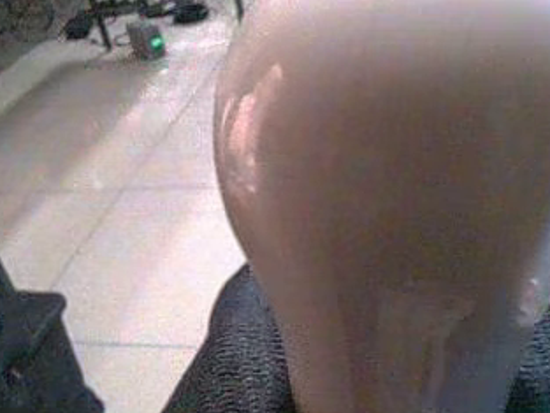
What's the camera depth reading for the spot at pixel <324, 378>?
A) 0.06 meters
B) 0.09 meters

A

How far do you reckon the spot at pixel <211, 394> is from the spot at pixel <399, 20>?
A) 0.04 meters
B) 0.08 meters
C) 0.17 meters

A

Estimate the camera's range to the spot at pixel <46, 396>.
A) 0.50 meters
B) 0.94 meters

B

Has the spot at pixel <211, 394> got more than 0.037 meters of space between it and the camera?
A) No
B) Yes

B

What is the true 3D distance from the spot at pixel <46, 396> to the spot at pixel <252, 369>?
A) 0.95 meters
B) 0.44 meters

A

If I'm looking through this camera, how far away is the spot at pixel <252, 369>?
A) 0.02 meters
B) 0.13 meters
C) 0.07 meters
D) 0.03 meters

C

